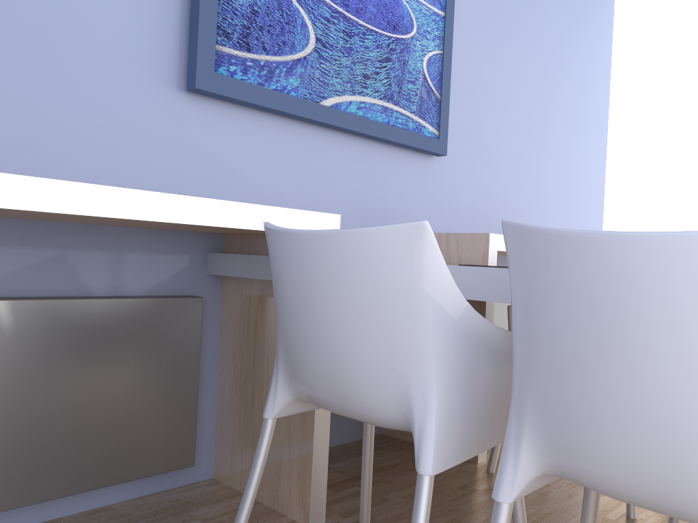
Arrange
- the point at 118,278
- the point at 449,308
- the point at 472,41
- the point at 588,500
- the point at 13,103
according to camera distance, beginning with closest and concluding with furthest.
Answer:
the point at 449,308, the point at 588,500, the point at 13,103, the point at 118,278, the point at 472,41

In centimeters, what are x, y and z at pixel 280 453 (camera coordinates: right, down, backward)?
(-19, 54, -170)

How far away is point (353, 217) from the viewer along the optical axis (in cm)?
235

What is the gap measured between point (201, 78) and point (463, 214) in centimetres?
152

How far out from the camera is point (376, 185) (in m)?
2.43

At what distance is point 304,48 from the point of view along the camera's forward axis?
204cm

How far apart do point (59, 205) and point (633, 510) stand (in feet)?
5.70

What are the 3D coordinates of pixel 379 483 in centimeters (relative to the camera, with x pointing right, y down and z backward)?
(10, 72, -196)

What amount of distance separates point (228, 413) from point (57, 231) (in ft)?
2.42

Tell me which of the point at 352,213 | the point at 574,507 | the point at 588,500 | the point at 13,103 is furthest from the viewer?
the point at 352,213

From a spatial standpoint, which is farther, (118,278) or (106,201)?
(118,278)

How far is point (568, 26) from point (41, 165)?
3.16m

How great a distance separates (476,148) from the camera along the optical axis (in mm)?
2938

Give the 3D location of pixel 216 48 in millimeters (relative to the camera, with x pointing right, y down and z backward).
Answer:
(-394, -633, -1797)

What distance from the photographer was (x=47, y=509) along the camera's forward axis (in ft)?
5.15

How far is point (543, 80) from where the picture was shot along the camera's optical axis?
11.2 feet

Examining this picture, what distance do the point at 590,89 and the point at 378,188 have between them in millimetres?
2154

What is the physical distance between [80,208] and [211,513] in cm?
96

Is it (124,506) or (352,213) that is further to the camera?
(352,213)

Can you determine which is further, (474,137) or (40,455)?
(474,137)

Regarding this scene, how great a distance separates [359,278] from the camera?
1.05m

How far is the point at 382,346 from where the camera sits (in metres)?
1.06

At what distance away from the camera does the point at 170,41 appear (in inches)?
69.5
